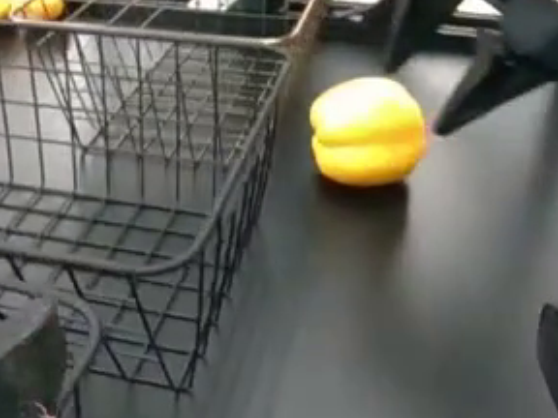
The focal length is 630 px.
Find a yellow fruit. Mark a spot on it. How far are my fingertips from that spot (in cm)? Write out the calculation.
Where the fingertips would meet: at (307, 327), depth ≈ 11.0 cm
Yellow fruit: at (367, 119), depth ≈ 45.3 cm
Ahead = object depth - fingertip depth = 45.3 - 11.0 = 34.3 cm
Right of the fingertips ≈ 7.5 cm
Down from the fingertips ≈ -9.1 cm
Total distance = √(ahead² + right² + down²) = √(34.3² + 7.5² + (-9.1)²) = 36.3 cm
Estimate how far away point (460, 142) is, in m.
0.548
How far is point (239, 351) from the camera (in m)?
0.374
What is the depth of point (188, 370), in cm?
36.2
